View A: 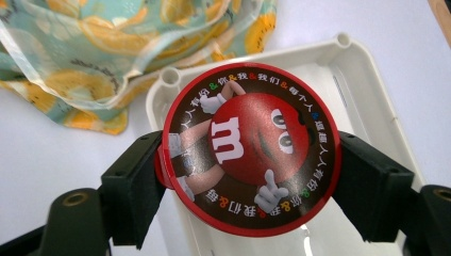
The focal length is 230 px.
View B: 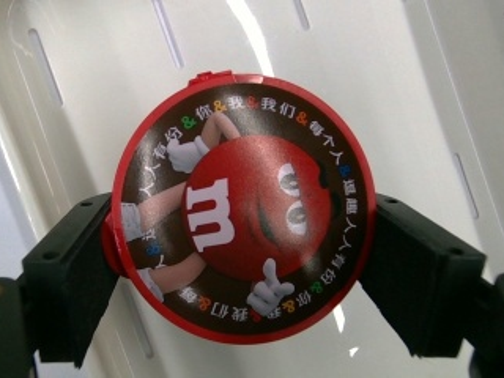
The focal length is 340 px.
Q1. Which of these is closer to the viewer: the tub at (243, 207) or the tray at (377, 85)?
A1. I'd say the tub.

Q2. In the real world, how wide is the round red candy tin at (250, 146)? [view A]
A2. Something like 6.5 cm.

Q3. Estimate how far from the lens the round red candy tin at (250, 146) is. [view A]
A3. That's 8.3 cm.

